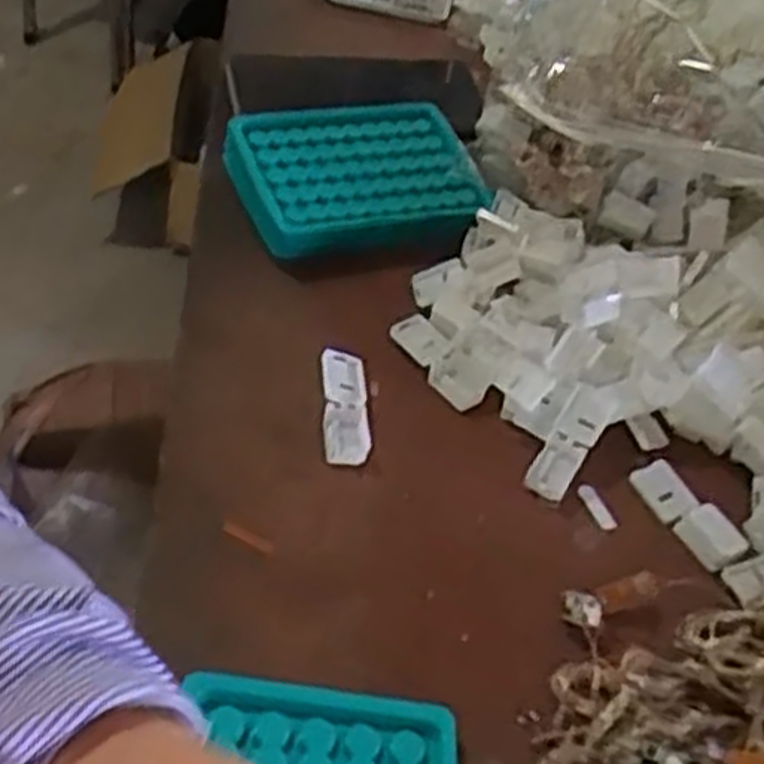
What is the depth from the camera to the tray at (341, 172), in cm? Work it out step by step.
Edge pixels: (236, 194), (472, 158)
Actual size across the line of sight ≈ 13.4 cm
Apparent size = √((472 − 236)² + (194 − 158)²) = 239 px
Focal length ≈ 1030 px
Depth = focal length × actual size ÷ apparent size = 1030 × 13.4 ÷ 239 = 57.7 cm
